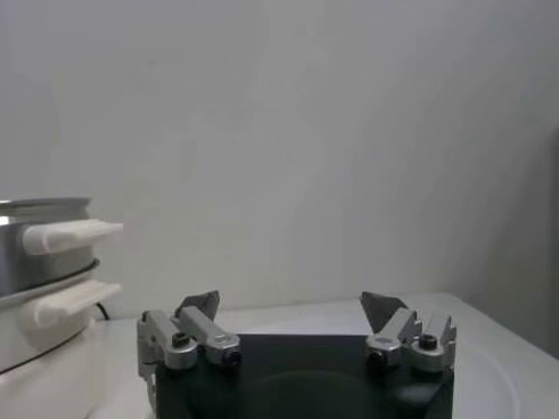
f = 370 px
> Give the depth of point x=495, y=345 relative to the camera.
457 mm
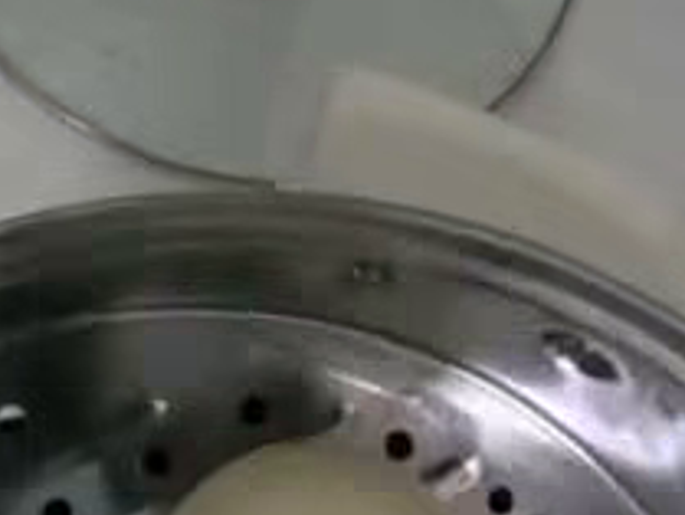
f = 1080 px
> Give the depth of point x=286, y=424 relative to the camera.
239 mm
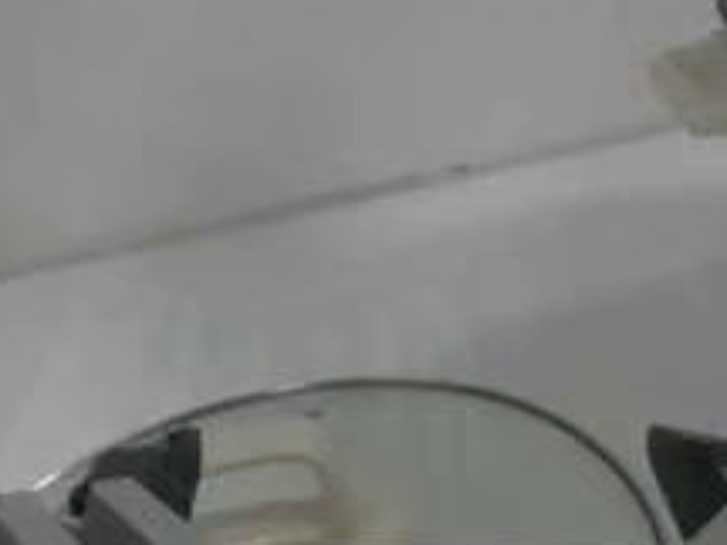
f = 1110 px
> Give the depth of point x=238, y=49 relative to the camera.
697 mm
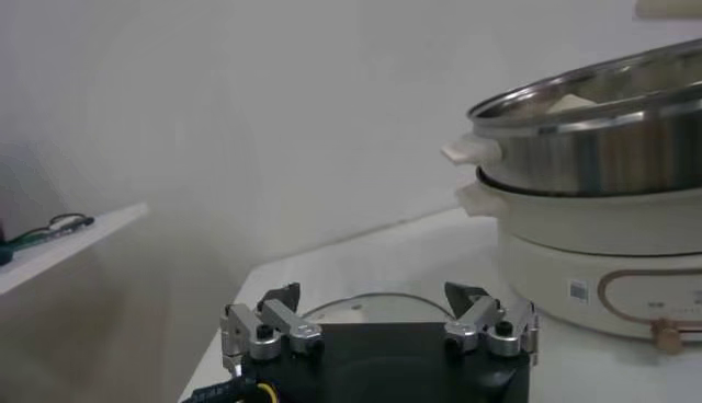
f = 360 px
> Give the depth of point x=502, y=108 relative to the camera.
469 mm
